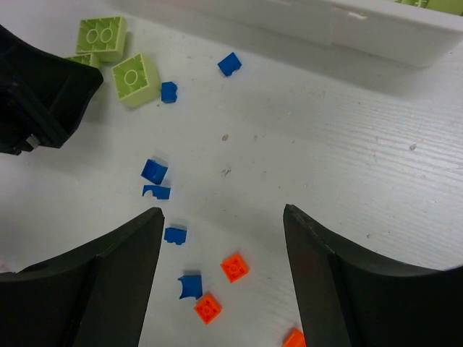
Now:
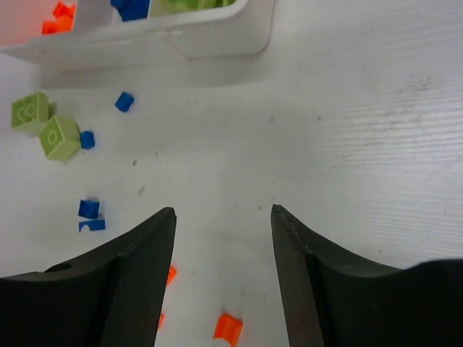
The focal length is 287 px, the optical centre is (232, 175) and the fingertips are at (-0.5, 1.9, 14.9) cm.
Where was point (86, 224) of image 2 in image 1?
[150, 188]
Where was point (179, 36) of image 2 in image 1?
[354, 20]
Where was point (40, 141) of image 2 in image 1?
[114, 77]
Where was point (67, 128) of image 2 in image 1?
[151, 72]
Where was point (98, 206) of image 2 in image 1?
[165, 171]
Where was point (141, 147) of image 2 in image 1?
[236, 122]
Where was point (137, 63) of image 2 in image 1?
[257, 24]
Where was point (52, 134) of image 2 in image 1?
[131, 73]
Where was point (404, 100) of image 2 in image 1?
out of view
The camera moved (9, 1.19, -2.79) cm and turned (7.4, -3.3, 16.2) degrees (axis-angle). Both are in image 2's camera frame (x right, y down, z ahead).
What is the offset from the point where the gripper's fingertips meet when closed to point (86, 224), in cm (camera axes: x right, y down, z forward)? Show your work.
Same point in image 1: (150, 188)
Lens distortion: small
With the camera's turn undone = (150, 188) rotated by (-7.4, 3.3, -16.2) degrees = (178, 245)
Parallax in x = 178 - 86 = 92 px
Pixels from centre = 178 - 232 = -54 px
Depth = (focal length * move right - pixels from centre * move ahead) / parallax = (287 * 9 - (-54) * (-2.79)) / 92 = (2583 - 150.66) / 92 = 2432.34 / 92 = 26.4 cm
Right of the camera: about -13.6 cm
Down from the camera: about 4.5 cm
From the fingertips = (right, down, depth) - fingertips = (-13.6, 4.5, 26.4) - (-0.5, 1.9, 14.9) = (-13.1, 2.6, 11.5) cm
Between the fingers? no
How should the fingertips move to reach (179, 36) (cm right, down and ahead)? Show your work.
Same point in image 1: (354, 20)
Lens distortion: small
With the camera's turn undone = (354, 20) rotated by (-7.4, 3.3, -16.2) degrees = (324, 34)
Parallax in x = 324 - 179 = 145 px
Pixels from centre = 324 - 232 = 92 px
Depth = (focal length * move right - pixels from centre * move ahead) / parallax = (287 * 9 - 92 * (-2.79)) / 145 = (2583 - (-256.68)) / 145 = 2839.68 / 145 = 19.6 cm
Right of the camera = (x - centre x) * depth / focal length = (179 - 232) * 19.6 / 287 = -3.6 cm
Down from the camera = (y - centre y) * depth / focal length = (36 - 175) * 19.6 / 287 = -9.5 cm
From the fingertips = (right, down, depth) - fingertips = (-3.6, -9.5, 19.6) - (-0.5, 1.9, 14.9) = (-3.1, -11.4, 4.7) cm
Between the fingers? no
